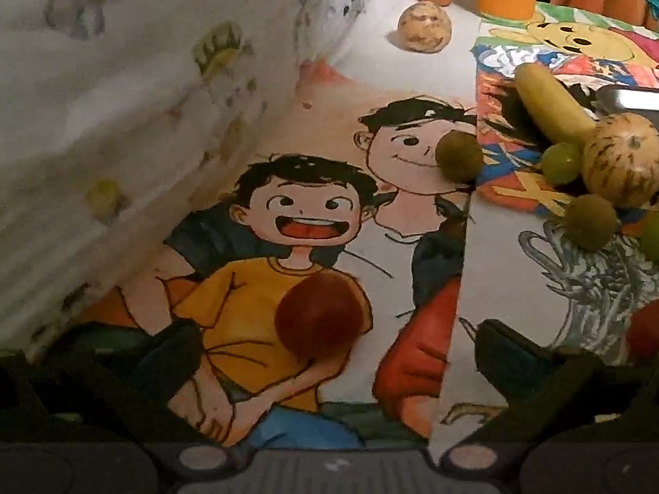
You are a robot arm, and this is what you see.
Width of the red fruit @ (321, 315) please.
0.033 m

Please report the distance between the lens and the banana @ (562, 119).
0.264 m

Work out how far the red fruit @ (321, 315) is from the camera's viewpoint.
0.158 m

